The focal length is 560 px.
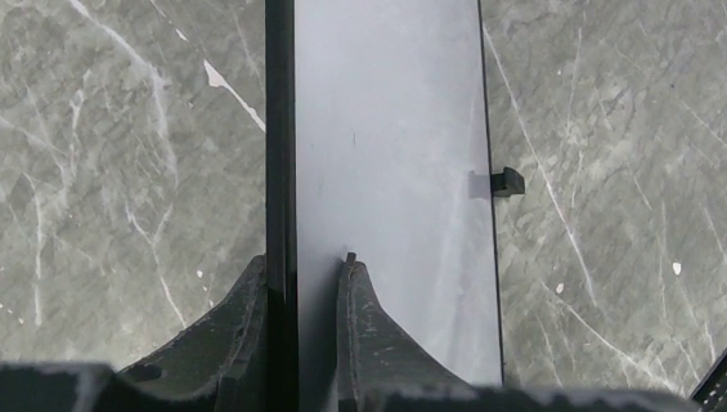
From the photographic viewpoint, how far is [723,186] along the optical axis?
47.7cm

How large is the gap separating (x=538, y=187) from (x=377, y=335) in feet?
1.207

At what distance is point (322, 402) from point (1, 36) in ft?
1.188

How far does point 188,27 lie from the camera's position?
38.6 centimetres

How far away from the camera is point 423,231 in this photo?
208mm

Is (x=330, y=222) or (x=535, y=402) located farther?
(x=330, y=222)

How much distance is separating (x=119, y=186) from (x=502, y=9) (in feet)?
1.058

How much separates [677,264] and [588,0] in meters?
0.229

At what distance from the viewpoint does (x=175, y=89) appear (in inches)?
14.85

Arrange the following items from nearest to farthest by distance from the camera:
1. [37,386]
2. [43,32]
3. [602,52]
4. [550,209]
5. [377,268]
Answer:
1. [37,386]
2. [377,268]
3. [43,32]
4. [550,209]
5. [602,52]

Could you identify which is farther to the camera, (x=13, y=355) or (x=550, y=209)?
(x=550, y=209)

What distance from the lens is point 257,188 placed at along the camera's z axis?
38.1 cm

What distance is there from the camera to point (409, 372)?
0.252 ft

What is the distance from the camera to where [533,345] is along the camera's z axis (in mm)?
413

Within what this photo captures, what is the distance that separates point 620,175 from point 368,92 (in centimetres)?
34.8

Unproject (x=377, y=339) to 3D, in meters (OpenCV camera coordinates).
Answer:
(0.002, 0.022, 0.090)

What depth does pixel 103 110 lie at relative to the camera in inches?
14.29

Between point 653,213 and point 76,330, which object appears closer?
point 76,330

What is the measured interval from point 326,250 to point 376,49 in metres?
0.078

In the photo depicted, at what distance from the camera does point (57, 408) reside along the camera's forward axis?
3.2cm

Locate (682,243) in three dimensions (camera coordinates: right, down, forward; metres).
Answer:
(0.257, 0.031, 0.459)

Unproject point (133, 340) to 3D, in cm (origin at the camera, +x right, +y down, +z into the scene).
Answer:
(-14.7, 8.6, 34.6)

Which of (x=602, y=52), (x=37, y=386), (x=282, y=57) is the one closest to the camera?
(x=37, y=386)
